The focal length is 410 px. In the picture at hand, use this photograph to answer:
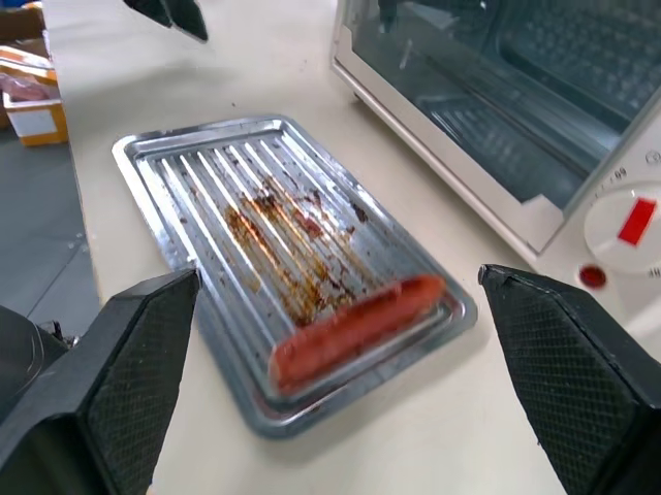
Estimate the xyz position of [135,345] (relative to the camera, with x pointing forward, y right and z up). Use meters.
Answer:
(0.067, -0.032, -0.017)

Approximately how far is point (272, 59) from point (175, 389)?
1.383 feet

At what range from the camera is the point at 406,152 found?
1.155 feet

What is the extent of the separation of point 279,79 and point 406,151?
0.152 metres

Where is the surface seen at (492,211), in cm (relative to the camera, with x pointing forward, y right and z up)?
(26.7, 11.0, 2.3)

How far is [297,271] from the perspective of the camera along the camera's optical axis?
24.2 centimetres

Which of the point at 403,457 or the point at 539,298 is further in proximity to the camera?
the point at 403,457

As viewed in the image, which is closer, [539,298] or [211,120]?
[539,298]

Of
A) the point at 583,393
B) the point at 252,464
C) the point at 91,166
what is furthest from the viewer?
the point at 91,166

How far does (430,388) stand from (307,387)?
0.200ft

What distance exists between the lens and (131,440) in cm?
6.5

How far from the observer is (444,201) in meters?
0.307

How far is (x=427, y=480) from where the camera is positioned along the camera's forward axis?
6.70 inches

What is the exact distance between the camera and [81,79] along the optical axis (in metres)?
0.352

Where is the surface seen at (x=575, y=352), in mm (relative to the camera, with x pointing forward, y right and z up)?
(67, 42, -18)

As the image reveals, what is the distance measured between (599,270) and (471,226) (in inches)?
3.61

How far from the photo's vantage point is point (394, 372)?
20.2cm

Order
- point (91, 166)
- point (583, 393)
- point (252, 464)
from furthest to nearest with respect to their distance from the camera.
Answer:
point (91, 166), point (252, 464), point (583, 393)

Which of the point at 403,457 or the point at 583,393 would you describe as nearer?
the point at 583,393

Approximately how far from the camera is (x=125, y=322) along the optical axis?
6.9cm

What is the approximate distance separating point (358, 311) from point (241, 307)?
0.062 meters

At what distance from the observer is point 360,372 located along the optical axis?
0.199 m
